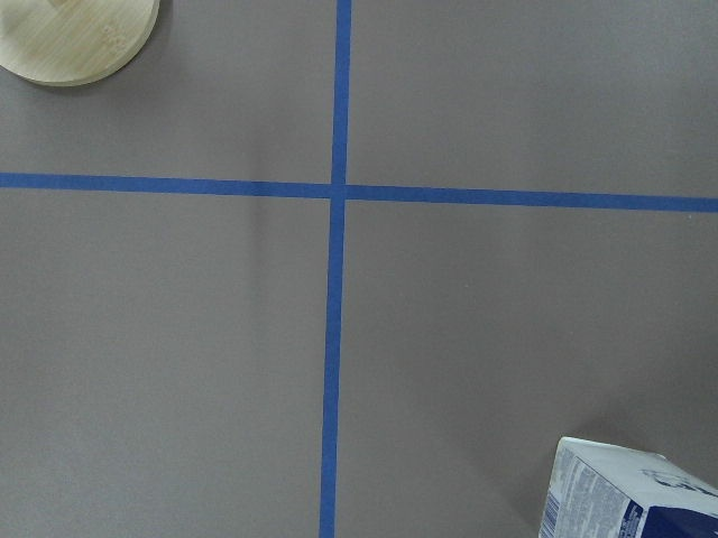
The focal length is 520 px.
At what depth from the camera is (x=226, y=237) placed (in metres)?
0.36

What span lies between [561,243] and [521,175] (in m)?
0.06

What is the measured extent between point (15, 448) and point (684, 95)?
52.2 centimetres

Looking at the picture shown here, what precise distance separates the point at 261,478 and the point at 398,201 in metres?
0.21

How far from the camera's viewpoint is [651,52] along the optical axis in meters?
0.36

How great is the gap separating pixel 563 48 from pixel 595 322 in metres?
0.19

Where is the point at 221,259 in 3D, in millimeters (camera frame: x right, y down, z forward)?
(-94, -9, 357)

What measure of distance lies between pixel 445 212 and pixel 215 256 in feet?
0.53

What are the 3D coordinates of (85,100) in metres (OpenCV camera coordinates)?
(-0.188, -0.118, 0.358)

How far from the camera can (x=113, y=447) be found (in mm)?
353

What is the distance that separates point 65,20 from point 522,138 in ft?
1.05

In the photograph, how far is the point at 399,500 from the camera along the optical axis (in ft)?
1.16

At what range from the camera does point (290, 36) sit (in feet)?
1.18

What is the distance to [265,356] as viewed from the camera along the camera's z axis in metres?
0.35

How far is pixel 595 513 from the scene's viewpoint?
0.948 ft

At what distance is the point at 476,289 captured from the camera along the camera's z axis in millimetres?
358

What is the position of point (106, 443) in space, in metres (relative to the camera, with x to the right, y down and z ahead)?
(-0.172, 0.116, 0.353)

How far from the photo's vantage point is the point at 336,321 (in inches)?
14.04
